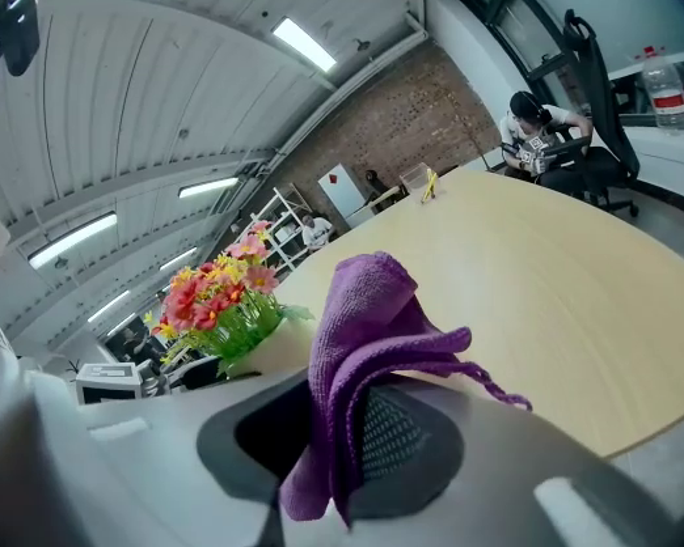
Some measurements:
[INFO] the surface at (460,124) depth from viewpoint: 259.0 cm.
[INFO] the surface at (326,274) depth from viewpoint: 65.6 cm.
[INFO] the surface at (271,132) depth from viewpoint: 330.6 cm.
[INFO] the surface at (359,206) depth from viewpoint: 332.5 cm.
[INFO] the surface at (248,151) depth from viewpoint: 324.1 cm.
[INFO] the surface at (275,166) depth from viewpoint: 410.4 cm.
